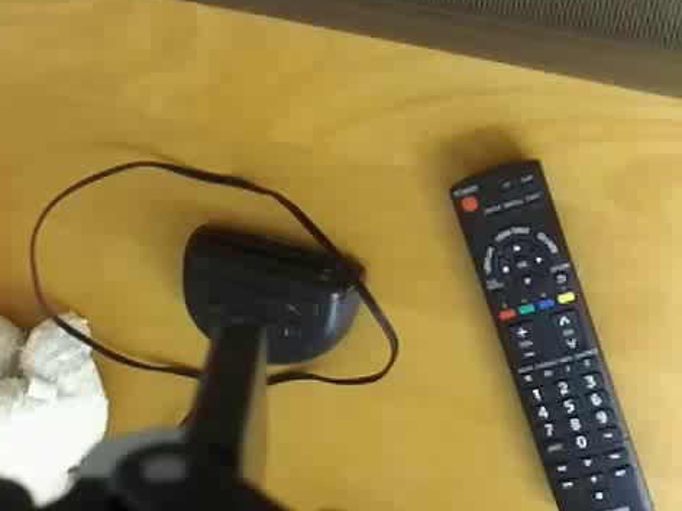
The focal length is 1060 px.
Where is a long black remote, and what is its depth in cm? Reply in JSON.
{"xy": [500, 197], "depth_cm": 54.6}
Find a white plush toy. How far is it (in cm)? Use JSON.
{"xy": [23, 417], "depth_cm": 59.2}
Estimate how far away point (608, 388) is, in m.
0.56
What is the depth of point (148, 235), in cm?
62.3
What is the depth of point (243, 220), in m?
0.61
